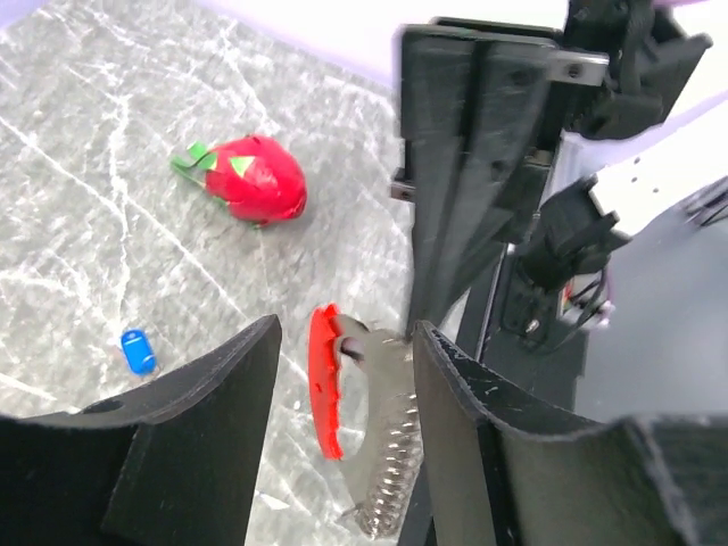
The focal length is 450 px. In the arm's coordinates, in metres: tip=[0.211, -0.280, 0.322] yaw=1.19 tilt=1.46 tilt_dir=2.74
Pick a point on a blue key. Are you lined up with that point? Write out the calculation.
Blue key: pixel (134, 344)
Where the gripper would land, going straight down: (283, 474)
Error right in the picture ~ -0.154 m
Error up in the picture ~ 0.107 m
Picture right, in the arm's axes = (cos(yaw), sin(yaw)) = (cos(1.19), sin(1.19)) = (0.372, 0.928)
Picture up, in the arm's axes = (-sin(yaw), cos(yaw)) = (-0.928, 0.372)
Move = error right * picture right + error up * picture up = -0.154 * (0.372, 0.928) + 0.107 * (-0.928, 0.372) = (-0.157, -0.103) m
New position = tip + move = (0.211, -0.280) + (-0.157, -0.103) = (0.054, -0.383) m
Distance to move = sqrt((-0.157)**2 + (-0.103)**2) = 0.188 m
Lined up (within 0.02 m)? 0.188 >= 0.02, so no
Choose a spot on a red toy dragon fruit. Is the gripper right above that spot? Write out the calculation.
Red toy dragon fruit: pixel (258, 181)
Where the gripper would land, going straight down: (283, 474)
Error right in the picture ~ -0.060 m
Error up in the picture ~ 0.260 m
Picture right, in the arm's axes = (cos(yaw), sin(yaw)) = (cos(1.19), sin(1.19)) = (0.372, 0.928)
Picture up, in the arm's axes = (-sin(yaw), cos(yaw)) = (-0.928, 0.372)
Move = error right * picture right + error up * picture up = -0.060 * (0.372, 0.928) + 0.260 * (-0.928, 0.372) = (-0.264, 0.041) m
New position = tip + move = (0.211, -0.280) + (-0.264, 0.041) = (-0.053, -0.239) m
Distance to move = sqrt((-0.264)**2 + 0.041**2) = 0.267 m
Lined up (within 0.02 m)? 0.267 >= 0.02, so no
